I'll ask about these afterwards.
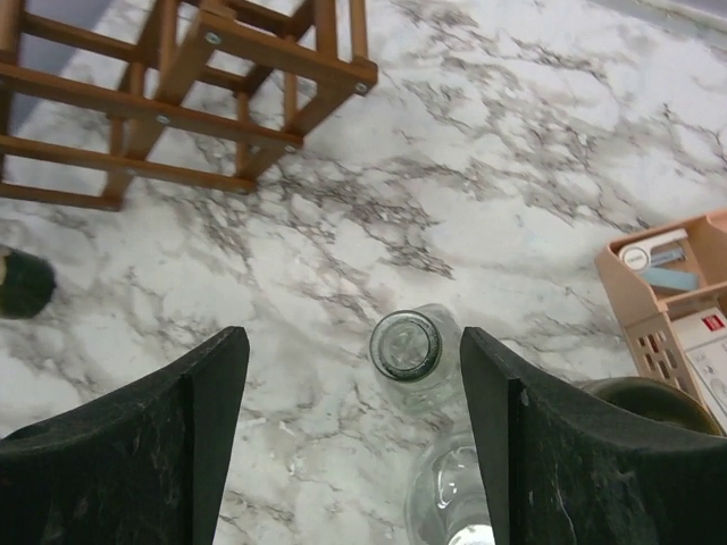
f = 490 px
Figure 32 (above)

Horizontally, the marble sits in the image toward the right.
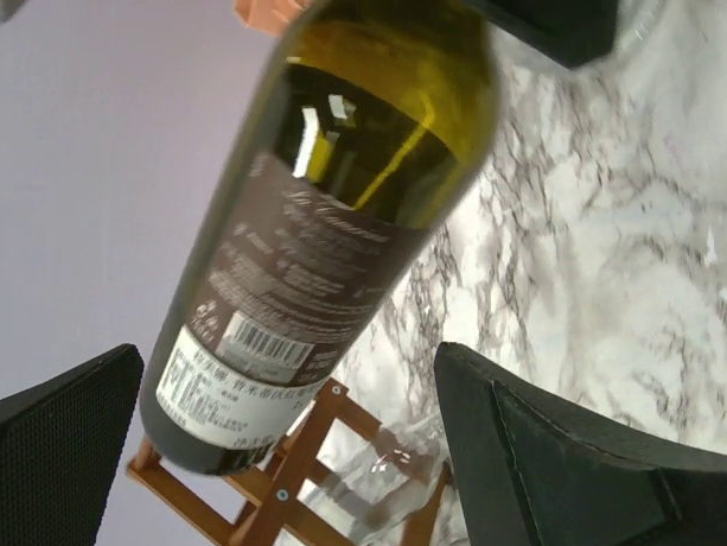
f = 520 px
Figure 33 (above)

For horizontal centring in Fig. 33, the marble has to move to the left.
